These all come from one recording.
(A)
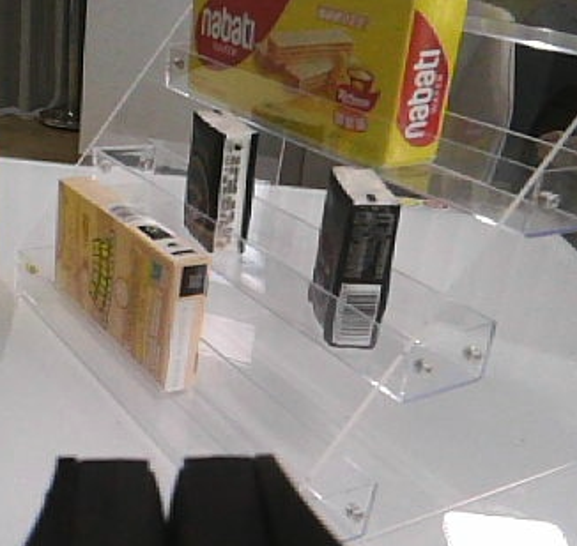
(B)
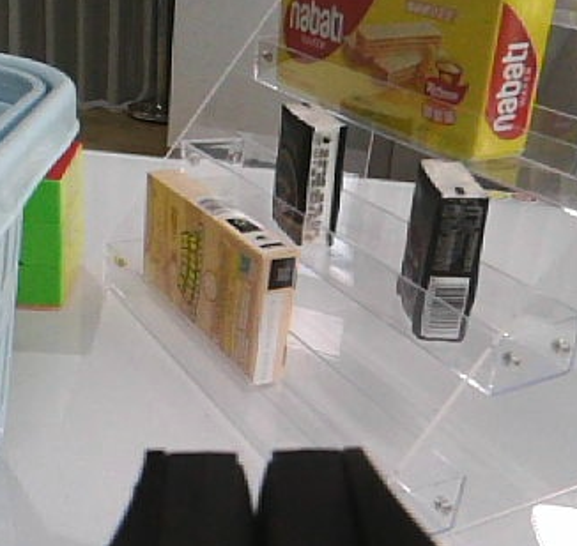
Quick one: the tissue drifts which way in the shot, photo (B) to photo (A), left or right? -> Left.
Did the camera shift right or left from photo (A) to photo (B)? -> Left.
